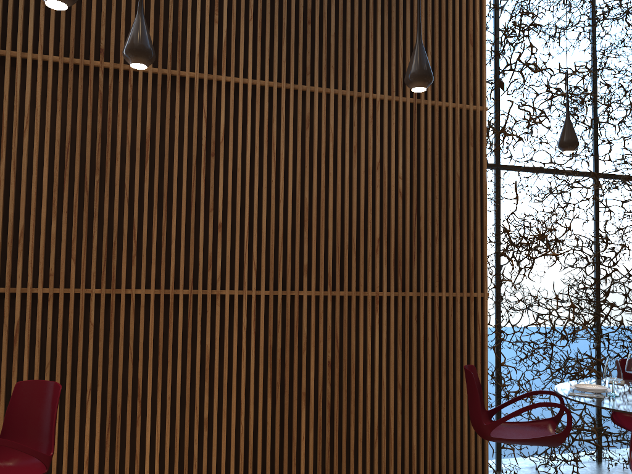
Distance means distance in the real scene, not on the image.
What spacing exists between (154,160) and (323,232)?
1.63 m

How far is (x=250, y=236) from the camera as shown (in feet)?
16.2

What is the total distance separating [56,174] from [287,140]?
2.00 metres

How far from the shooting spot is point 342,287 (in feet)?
16.9

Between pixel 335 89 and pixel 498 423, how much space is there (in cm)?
337

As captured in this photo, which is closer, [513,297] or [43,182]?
[43,182]

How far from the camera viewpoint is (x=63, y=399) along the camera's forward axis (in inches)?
175

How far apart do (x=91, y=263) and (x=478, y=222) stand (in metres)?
3.67

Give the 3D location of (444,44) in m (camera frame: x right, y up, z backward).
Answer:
(1.31, 2.11, -5.56)

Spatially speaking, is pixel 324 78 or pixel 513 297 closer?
pixel 324 78

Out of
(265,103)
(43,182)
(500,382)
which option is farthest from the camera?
(500,382)

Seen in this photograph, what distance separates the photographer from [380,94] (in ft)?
17.7

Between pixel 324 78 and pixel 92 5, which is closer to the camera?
pixel 92 5

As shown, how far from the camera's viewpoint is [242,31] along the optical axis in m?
4.98

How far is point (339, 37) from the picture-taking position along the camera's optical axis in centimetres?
525

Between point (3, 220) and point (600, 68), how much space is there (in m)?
6.45

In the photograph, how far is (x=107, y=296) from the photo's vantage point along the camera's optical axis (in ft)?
15.0

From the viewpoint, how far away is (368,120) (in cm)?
530

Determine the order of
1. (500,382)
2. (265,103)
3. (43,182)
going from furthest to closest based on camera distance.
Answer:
(500,382) → (265,103) → (43,182)

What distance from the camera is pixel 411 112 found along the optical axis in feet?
17.9

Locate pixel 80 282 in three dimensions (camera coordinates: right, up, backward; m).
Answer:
(-1.95, -0.25, -4.53)

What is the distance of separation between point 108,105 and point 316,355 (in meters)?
2.84

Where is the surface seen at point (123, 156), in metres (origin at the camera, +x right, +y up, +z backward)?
(-1.64, 0.81, -4.68)
